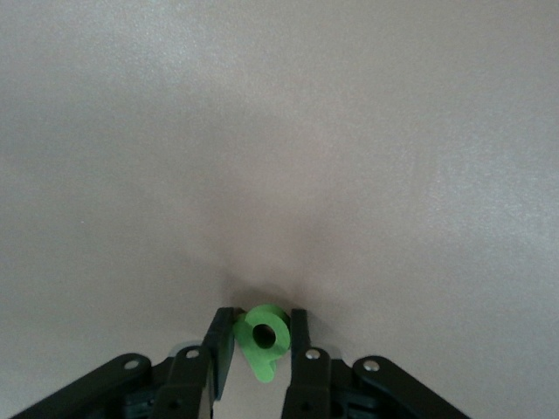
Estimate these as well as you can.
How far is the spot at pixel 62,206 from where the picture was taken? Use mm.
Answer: 160
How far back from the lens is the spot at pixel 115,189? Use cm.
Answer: 15.6
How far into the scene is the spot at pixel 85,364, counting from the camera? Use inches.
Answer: 6.7
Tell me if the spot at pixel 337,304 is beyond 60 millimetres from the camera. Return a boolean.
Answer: true
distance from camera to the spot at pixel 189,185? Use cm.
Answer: 15.2
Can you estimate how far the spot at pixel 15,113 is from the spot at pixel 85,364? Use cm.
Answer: 12.7
